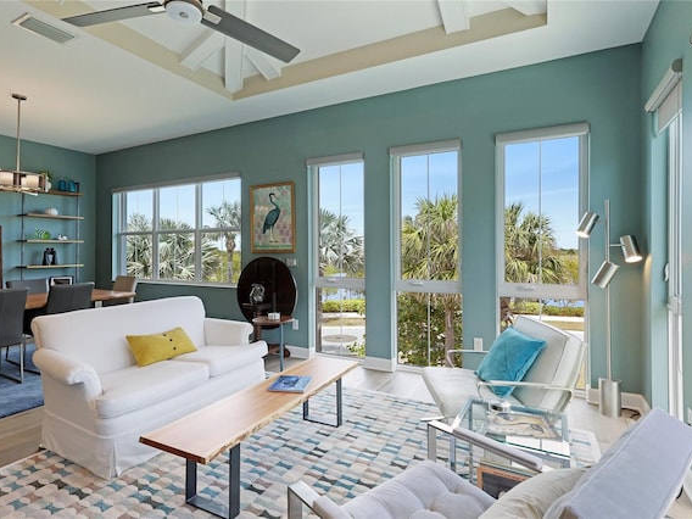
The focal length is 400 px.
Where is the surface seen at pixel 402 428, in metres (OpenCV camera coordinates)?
(0.40, 1.19, 2.82)

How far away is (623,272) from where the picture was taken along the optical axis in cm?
328

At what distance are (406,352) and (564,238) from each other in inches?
73.9

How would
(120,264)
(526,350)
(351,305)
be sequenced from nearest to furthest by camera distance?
(526,350) < (351,305) < (120,264)

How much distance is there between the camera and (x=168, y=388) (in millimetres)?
2503

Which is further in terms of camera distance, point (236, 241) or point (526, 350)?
point (236, 241)

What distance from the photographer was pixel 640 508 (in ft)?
2.61

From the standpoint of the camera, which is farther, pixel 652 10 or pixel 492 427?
pixel 652 10

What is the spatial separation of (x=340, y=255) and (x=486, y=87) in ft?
7.39

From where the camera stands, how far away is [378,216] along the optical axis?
428cm

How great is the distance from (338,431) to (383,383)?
116cm

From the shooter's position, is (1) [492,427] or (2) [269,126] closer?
(1) [492,427]

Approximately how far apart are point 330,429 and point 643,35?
3758 millimetres

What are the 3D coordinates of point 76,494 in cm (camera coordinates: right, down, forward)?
(-139, 120, 202)

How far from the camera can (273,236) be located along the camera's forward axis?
496cm

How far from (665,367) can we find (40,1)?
16.6 ft

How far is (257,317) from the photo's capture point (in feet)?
14.8

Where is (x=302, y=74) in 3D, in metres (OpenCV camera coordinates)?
(-0.43, -1.81, 3.91)

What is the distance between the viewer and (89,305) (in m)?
4.49

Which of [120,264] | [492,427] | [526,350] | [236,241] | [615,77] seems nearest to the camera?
[492,427]

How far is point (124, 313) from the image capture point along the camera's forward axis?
299 cm

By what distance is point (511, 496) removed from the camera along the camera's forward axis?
3.70ft

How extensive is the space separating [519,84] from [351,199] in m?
1.96
